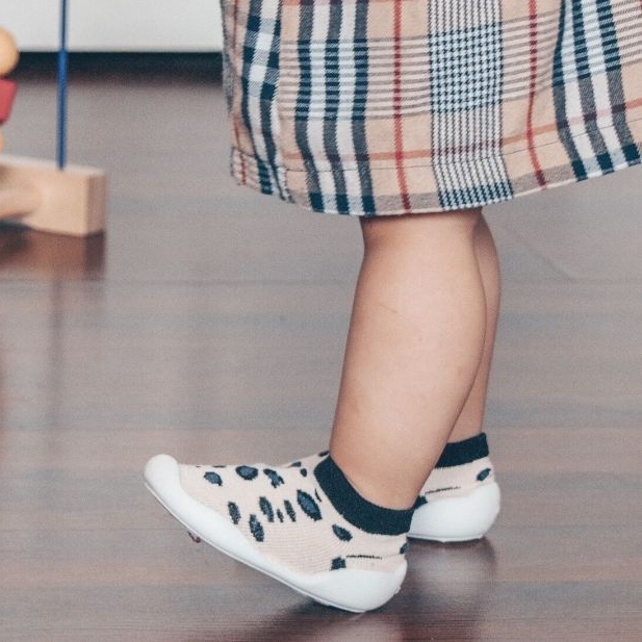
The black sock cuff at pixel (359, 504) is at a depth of 1.086 meters.
